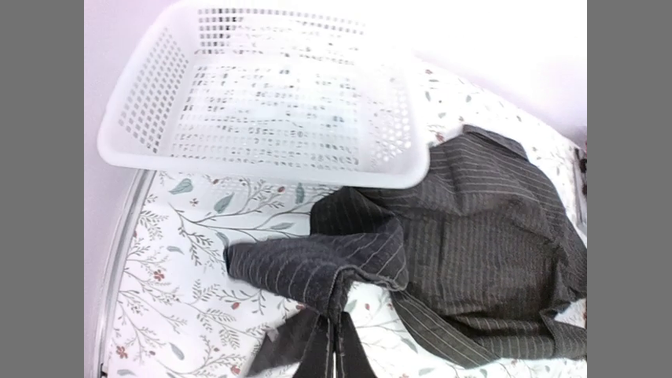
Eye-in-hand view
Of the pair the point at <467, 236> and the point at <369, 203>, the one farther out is the point at <467, 236>.
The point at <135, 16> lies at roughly 222 millimeters from the camera.
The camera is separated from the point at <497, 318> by 313 millimeters.
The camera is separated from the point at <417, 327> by 287 millimeters.
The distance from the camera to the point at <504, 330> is 294 millimeters.
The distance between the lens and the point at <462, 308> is 313 millimeters.
